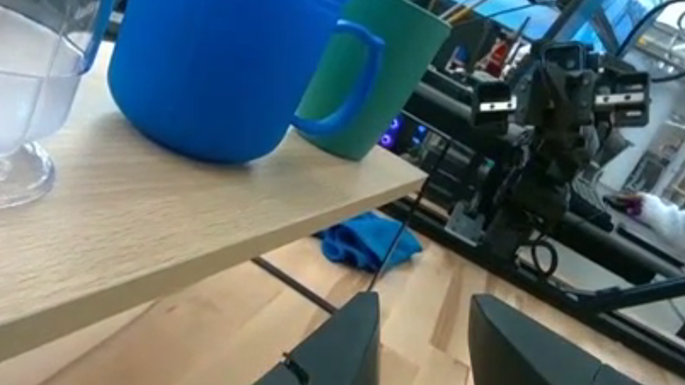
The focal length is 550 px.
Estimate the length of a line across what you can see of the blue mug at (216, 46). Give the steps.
Actual size: about 12.4 cm
Opposite edges: (129, 1), (353, 117)
Size in pixels = sqrt((353 - 129)^2 + (117 - 1)^2) = 252 px
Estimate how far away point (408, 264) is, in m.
0.629
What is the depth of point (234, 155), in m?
0.256
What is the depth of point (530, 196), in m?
0.732
